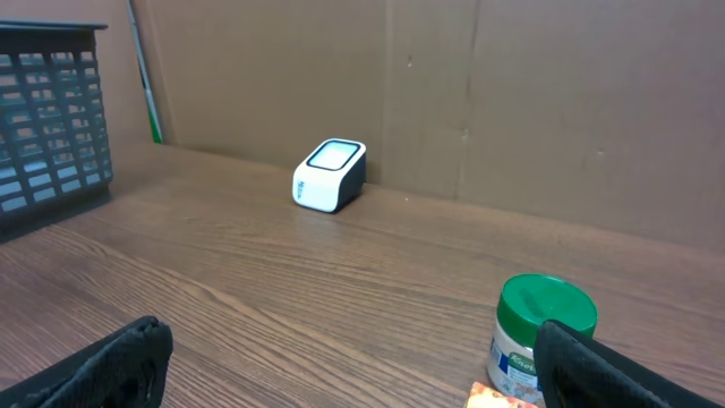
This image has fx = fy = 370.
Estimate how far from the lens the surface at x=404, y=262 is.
Approx. 18.4 inches

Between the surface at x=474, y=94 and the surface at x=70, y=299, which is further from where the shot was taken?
The surface at x=474, y=94

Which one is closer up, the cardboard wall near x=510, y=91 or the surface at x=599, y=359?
The surface at x=599, y=359

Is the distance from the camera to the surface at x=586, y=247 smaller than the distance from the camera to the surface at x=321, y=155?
Yes

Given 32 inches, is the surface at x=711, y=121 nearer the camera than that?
Yes

